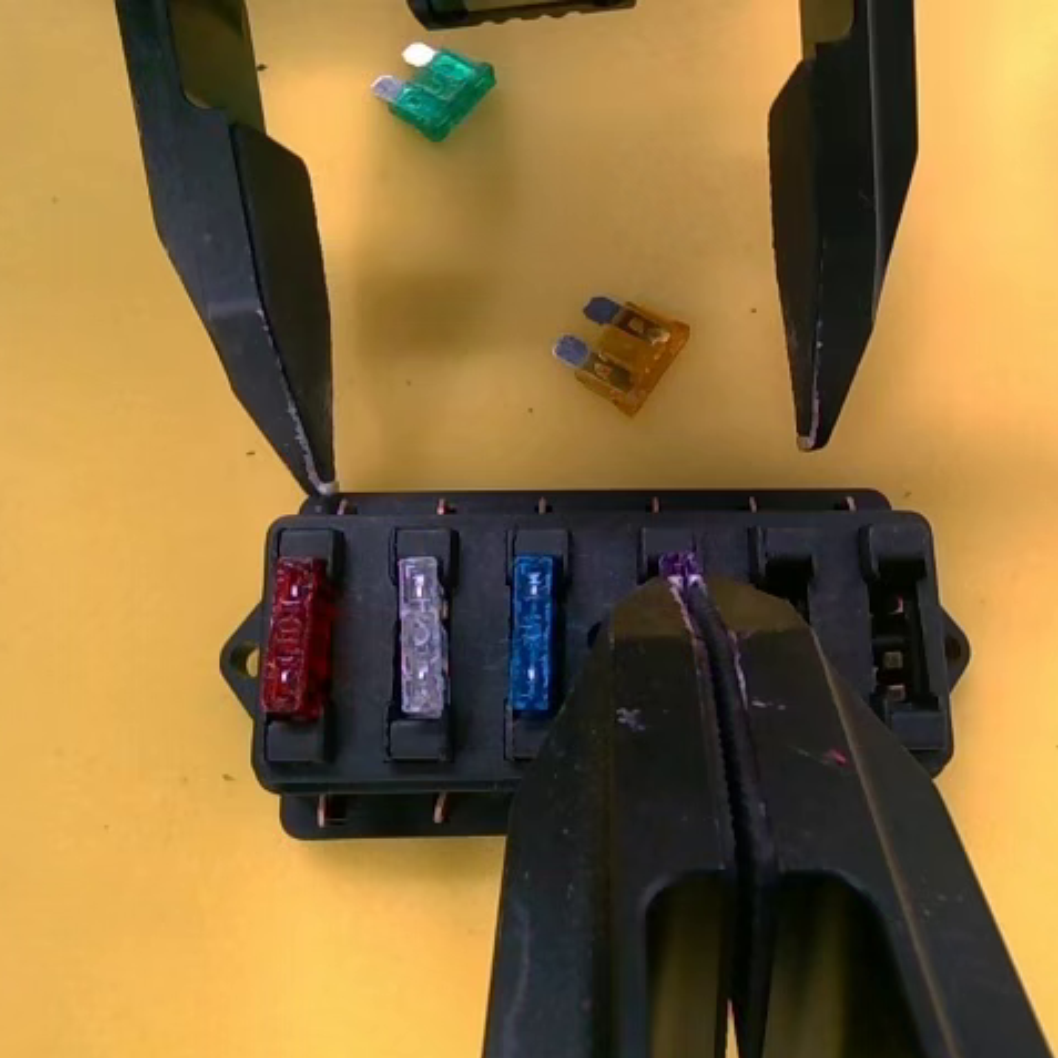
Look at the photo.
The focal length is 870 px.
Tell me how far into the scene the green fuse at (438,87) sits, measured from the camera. Looks like 16 centimetres.
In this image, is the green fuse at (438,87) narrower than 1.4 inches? Yep.
